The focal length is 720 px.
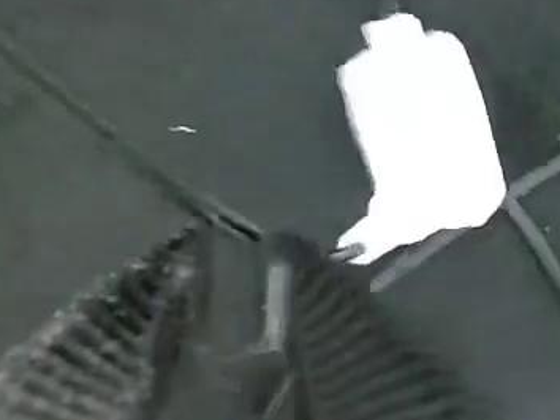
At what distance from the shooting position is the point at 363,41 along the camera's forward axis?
0.201 meters

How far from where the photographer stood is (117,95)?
0.191 m

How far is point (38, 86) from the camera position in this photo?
185 millimetres

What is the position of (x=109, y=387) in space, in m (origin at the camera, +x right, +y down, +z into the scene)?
(-0.021, 0.022, 0.092)

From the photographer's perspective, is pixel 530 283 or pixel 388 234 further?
pixel 530 283

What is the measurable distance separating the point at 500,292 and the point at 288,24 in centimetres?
11.3

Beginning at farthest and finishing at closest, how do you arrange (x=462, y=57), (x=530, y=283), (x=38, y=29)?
(x=530, y=283) > (x=462, y=57) > (x=38, y=29)

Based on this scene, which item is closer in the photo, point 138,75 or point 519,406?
point 138,75

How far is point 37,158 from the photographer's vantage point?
0.191 meters

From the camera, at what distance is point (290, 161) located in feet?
0.682

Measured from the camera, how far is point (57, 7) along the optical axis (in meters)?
0.180

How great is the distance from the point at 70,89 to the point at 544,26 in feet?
0.455

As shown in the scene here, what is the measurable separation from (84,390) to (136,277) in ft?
0.085

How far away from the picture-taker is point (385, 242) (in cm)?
22.1

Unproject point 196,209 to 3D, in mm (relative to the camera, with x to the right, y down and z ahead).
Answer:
(-24, 0, 206)

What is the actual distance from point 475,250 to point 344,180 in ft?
0.168

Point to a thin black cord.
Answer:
(2, 49)

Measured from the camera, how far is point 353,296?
112mm
